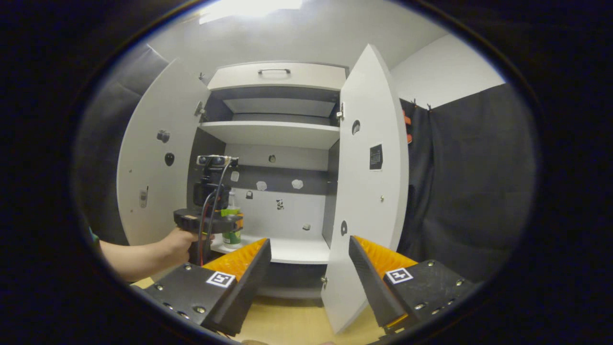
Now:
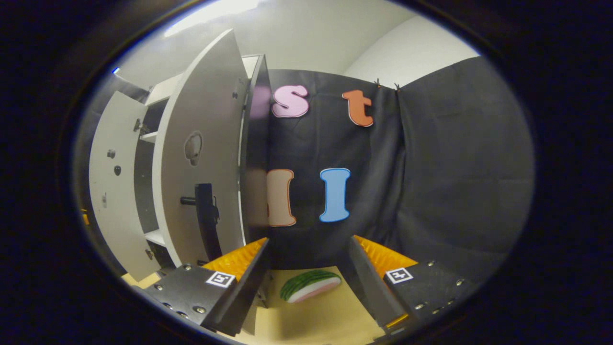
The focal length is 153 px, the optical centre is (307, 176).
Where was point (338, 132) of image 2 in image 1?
hidden
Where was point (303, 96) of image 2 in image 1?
hidden
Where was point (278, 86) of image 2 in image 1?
hidden
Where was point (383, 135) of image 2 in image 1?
[419, 152]
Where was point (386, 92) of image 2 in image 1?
[421, 112]
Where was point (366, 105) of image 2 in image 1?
[407, 124]
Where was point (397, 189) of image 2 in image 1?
[425, 199]
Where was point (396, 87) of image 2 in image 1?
[428, 108]
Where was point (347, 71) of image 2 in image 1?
hidden
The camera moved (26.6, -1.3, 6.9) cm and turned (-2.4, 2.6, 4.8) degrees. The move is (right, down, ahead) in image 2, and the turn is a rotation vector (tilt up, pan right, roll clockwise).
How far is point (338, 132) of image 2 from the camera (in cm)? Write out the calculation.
Same point in image 1: hidden, so can't triangulate
Depth by eye ≈ 78.6 cm
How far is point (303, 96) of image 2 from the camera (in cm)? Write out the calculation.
Same point in image 1: hidden, so can't triangulate
Depth by eye ≈ 74.8 cm
